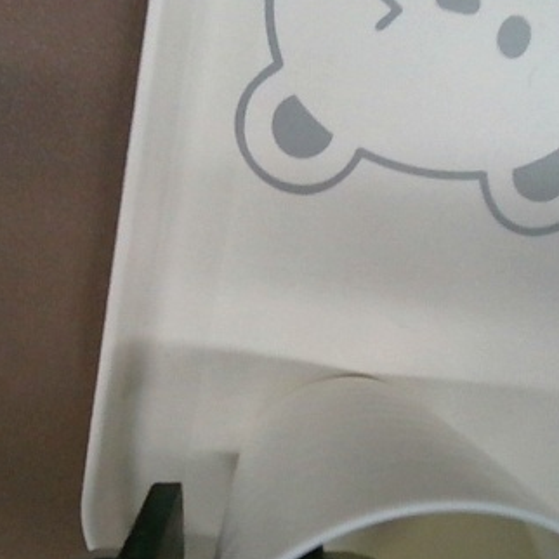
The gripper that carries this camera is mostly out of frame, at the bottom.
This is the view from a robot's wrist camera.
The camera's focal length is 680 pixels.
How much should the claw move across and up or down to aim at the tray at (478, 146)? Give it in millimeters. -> right by 61 mm, up by 98 mm
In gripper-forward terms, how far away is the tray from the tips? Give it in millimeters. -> 11 mm
